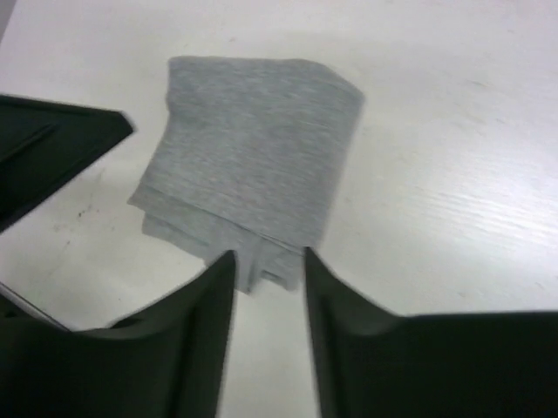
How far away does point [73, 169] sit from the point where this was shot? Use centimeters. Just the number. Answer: 16.5
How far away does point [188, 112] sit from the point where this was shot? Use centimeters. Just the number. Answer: 32.2
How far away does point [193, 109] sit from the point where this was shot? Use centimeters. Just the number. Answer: 31.8
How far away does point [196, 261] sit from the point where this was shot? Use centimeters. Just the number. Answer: 31.3
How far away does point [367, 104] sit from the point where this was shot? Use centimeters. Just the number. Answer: 27.6
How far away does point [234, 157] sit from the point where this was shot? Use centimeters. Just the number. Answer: 29.4
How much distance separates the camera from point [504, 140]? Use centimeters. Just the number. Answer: 23.6
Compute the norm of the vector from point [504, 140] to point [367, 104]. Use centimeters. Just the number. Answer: 10.2
